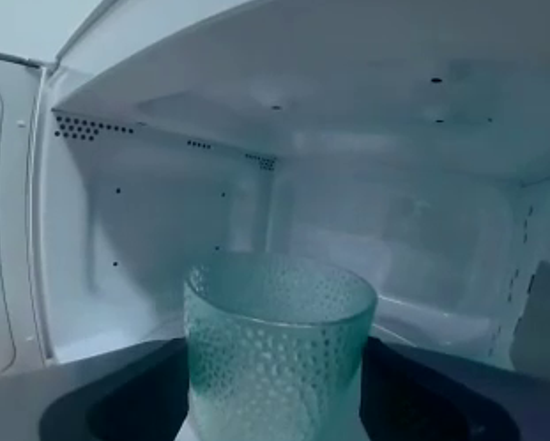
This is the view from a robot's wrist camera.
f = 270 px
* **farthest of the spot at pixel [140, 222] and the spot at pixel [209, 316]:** the spot at pixel [140, 222]
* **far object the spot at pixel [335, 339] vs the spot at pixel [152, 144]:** the spot at pixel [152, 144]
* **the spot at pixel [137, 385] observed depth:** 0.061 metres
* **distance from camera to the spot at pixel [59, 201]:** 0.149 metres
